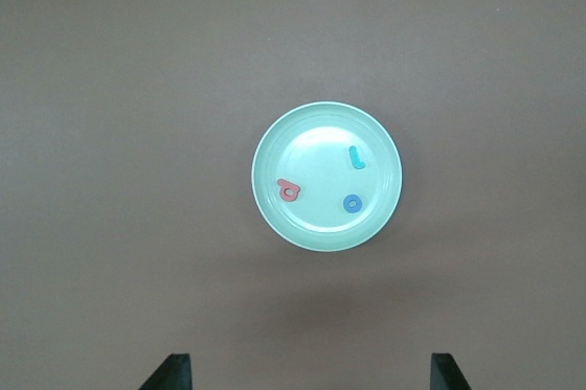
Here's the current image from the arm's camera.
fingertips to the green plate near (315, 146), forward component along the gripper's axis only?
~0.394m.
